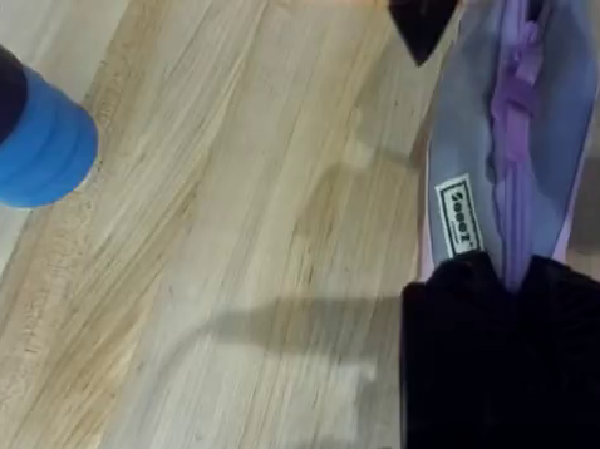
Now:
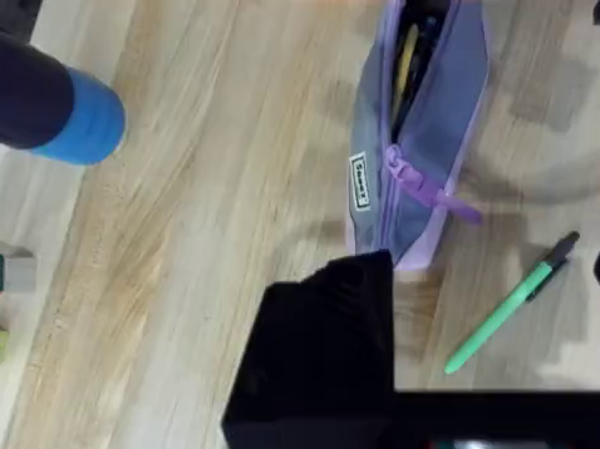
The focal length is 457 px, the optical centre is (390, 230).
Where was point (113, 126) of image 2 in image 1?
[79, 152]
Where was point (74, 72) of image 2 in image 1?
[31, 69]
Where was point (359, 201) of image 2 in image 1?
[458, 246]
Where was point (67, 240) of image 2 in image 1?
out of view
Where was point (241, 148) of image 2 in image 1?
[263, 184]
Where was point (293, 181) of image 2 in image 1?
[336, 228]
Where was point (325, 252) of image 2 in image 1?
[385, 329]
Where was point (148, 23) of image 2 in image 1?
[142, 27]
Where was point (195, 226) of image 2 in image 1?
[189, 293]
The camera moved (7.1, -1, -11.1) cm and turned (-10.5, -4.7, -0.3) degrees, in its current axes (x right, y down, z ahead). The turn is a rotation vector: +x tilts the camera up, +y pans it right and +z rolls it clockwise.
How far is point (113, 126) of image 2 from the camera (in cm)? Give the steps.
Match in image 1: (79, 152)
Lens distortion: small
Without the rotation = (79, 152) rotated by (10.5, 4.7, 0.3) degrees = (118, 67)
Disparity in y = 67 - 126 = -59 px
Pixels from centre = 67 - 230 = -163 px
Depth = (focal length * move down - pixels from centre * move ahead) / disparity = (457 * (-1) - (-163) * (-11.1)) / (-59) = (-457 - 1809.3) / (-59) = -2266.3 / (-59) = 38.4 cm
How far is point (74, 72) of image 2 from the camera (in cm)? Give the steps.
Match in image 1: (31, 69)
Lens distortion: small
Without the rotation = (31, 69) rotated by (10.5, 4.7, 0.3) degrees = (63, -21)
Disparity in y = -21 - 72 = -93 px
Pixels from centre = -21 - 230 = -251 px
Depth = (focal length * move down - pixels from centre * move ahead) / disparity = (457 * (-1) - (-251) * (-11.1)) / (-93) = (-457 - 2786.1) / (-93) = -3243.1 / (-93) = 34.9 cm
